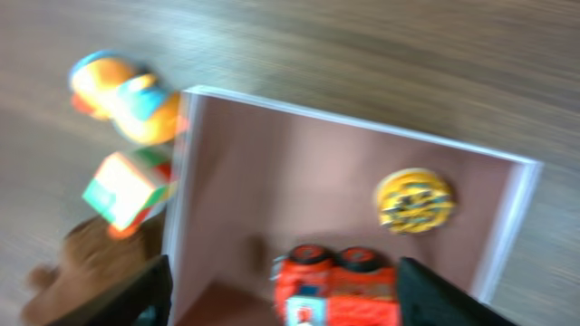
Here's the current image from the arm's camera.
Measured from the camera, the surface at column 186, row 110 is 25.2 centimetres away.
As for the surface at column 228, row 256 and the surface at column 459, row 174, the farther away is the surface at column 228, row 256.
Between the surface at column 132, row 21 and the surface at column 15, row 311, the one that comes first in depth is the surface at column 132, row 21.
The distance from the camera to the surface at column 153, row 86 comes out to 23.5 centimetres.
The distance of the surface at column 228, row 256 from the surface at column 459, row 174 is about 22.0 centimetres.
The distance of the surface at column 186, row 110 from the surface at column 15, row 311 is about 36.5 centimetres.
